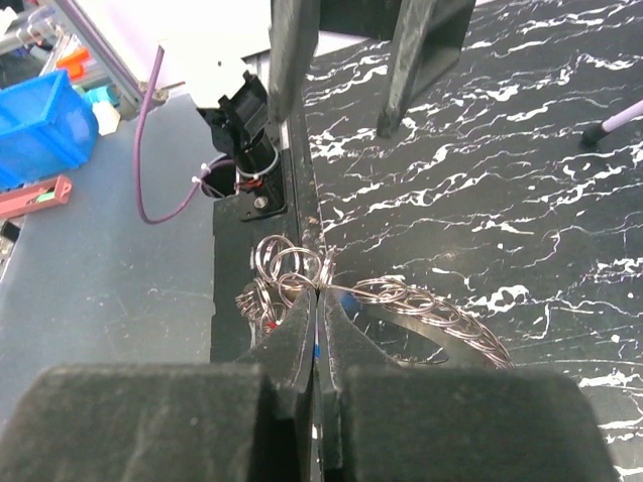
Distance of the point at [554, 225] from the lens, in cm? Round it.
Roughly 43 cm.
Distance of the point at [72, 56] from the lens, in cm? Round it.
Roughly 92 cm.
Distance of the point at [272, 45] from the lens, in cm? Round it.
Roughly 13 cm.
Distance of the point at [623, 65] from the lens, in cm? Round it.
Roughly 53 cm.
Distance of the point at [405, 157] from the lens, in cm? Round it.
Roughly 54 cm.
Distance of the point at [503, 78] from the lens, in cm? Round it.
Roughly 58 cm.
